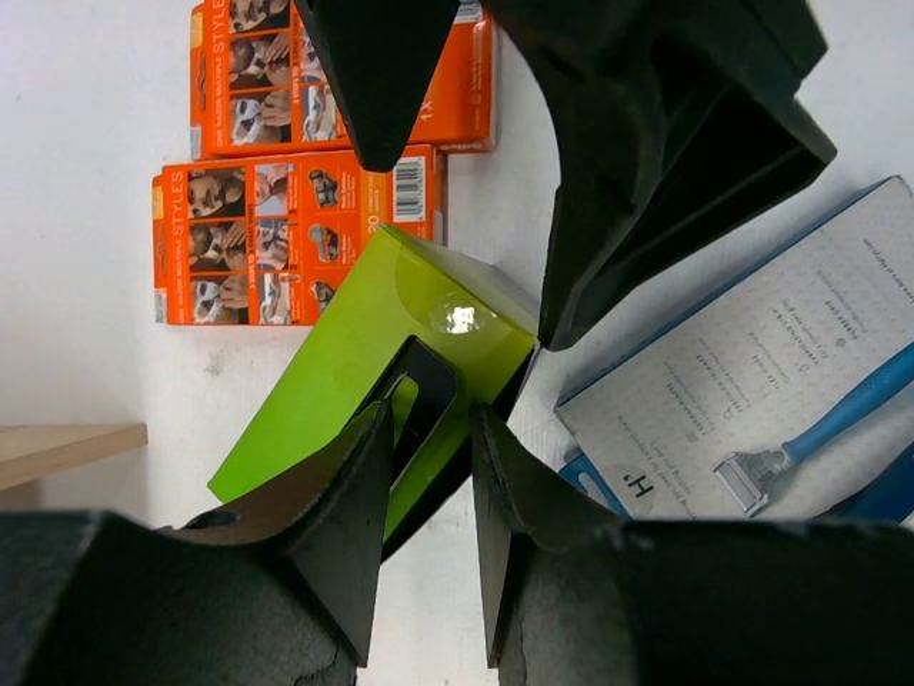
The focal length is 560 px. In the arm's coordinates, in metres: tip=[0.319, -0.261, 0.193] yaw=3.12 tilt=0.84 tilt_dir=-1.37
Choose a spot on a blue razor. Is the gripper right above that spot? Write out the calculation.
Blue razor: at (771, 386)
Where the gripper would land: (435, 414)
Gap right in the picture ≈ 0.123 m
Gap up in the picture ≈ -0.006 m, after correcting for the viewing angle (in raw pixels, the point is above the landing spot)
Picture right, in the arm's axes = (cos(yaw), sin(yaw)) = (cos(3.12), sin(3.12)) = (-1.000, 0.022)
Picture up, in the arm's axes = (-sin(yaw), cos(yaw)) = (-0.022, -1.000)
Move = gap right * picture right + gap up * picture up = 0.123 * (-1.000, 0.022) + (-0.006) * (-0.022, -1.000) = (-0.123, 0.009) m
Target = tip + move = (0.319, -0.261) + (-0.123, 0.009) = (0.196, -0.252) m
Distance to move = sqrt((-0.123)^2 + 0.009^2) = 0.123 m
Lined up (within 0.02 m)? 0.123 >= 0.02, so no
